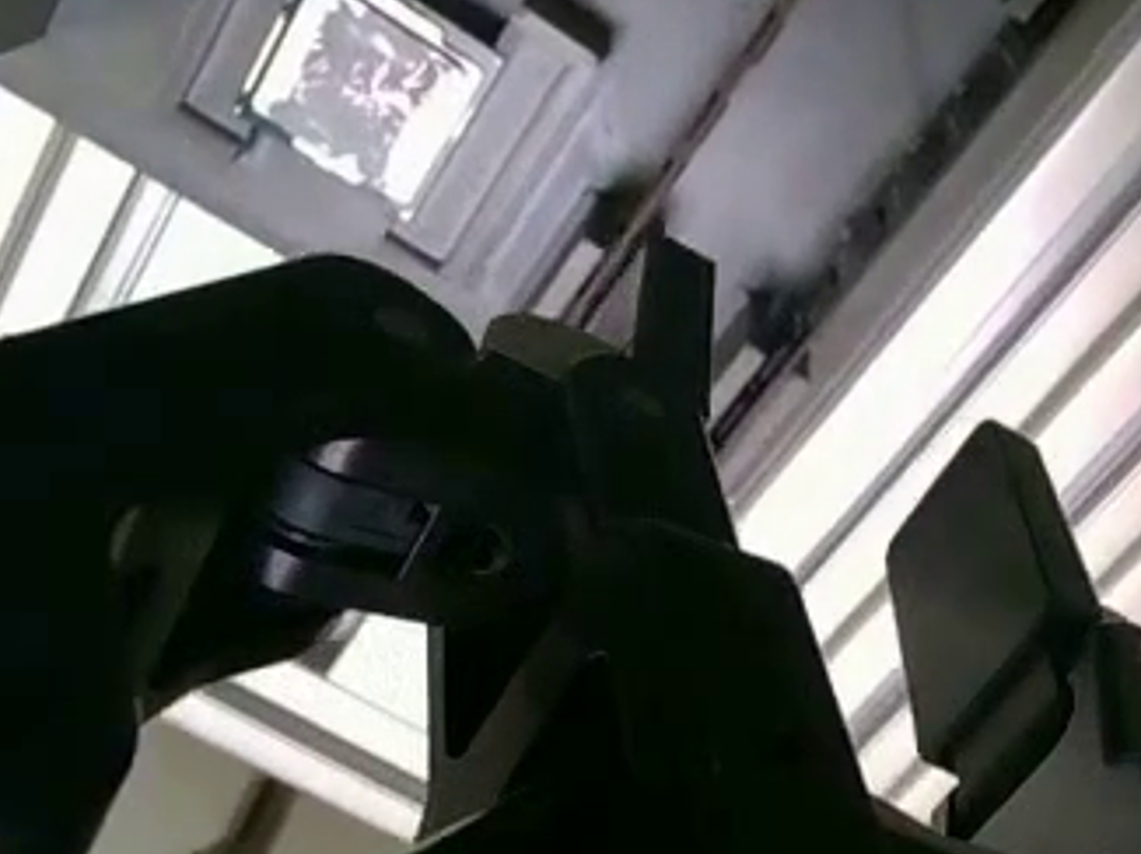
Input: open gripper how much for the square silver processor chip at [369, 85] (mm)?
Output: 36 mm
